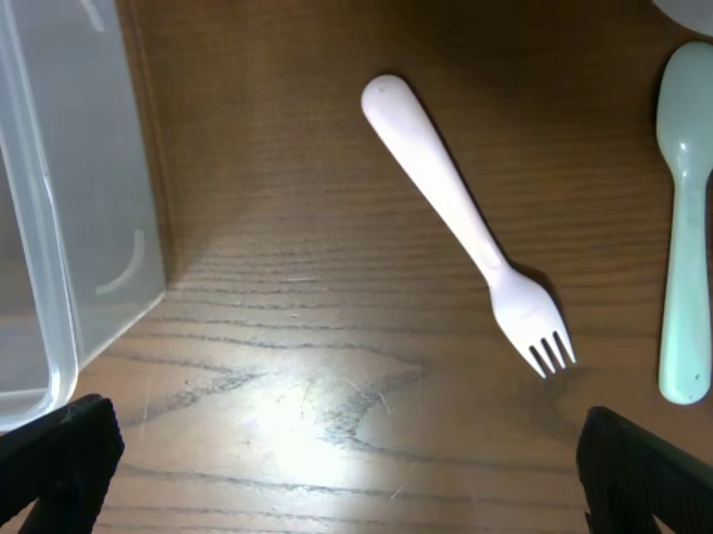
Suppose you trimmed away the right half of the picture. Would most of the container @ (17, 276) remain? yes
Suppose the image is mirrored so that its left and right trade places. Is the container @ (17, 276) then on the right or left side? right
